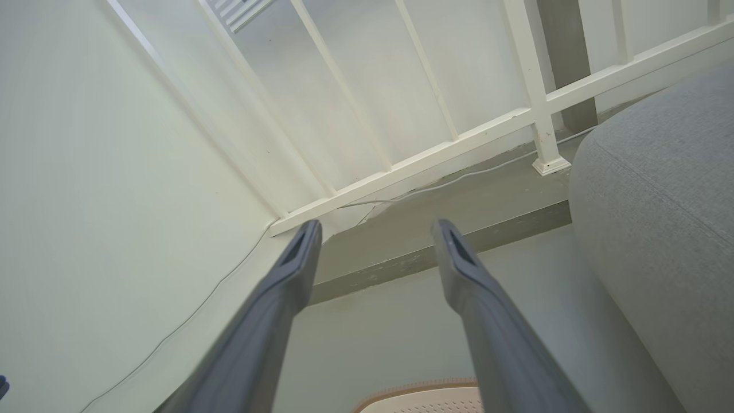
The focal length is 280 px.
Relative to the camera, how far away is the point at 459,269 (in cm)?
8.1

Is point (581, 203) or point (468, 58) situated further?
point (468, 58)

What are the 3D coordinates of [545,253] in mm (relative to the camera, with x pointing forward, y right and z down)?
(608, 391, 106)

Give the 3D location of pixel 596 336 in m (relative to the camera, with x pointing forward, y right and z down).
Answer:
(0.443, 0.374, 0.214)

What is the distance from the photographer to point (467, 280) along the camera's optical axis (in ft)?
0.255

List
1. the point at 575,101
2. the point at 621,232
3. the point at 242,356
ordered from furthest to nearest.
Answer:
the point at 575,101 > the point at 621,232 > the point at 242,356

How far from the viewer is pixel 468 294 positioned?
0.076 meters

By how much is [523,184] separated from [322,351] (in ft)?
2.194

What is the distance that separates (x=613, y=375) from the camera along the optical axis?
393 millimetres

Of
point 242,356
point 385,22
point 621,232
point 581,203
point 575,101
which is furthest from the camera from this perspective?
point 385,22

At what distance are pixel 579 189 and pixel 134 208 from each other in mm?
972

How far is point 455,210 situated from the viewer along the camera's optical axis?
30.45 inches

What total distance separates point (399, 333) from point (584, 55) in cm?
85.3

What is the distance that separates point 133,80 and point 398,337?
91.3 cm

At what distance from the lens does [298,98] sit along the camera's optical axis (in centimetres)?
91.3

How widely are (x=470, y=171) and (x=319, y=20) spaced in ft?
2.075

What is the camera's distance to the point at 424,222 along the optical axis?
80.7cm

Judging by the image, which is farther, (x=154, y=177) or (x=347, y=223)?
(x=347, y=223)

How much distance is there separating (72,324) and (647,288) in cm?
113.6

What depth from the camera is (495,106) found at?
0.874m

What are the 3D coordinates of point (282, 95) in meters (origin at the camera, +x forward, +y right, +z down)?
(0.909, -0.271, -0.356)

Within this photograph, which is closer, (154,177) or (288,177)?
(154,177)

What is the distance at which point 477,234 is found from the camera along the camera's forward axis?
67.7 cm
